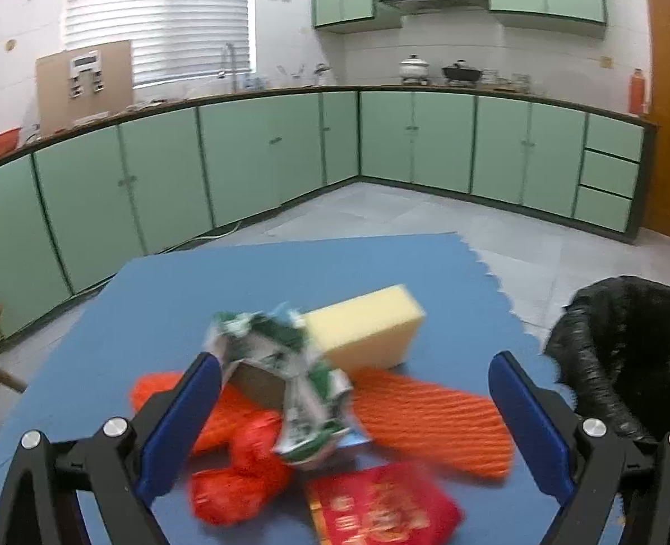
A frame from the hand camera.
- Find the table. Give the pixel, then the depth in meters.
- 253,278, 0.46 metres
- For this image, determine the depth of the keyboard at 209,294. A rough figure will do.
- Not in this picture
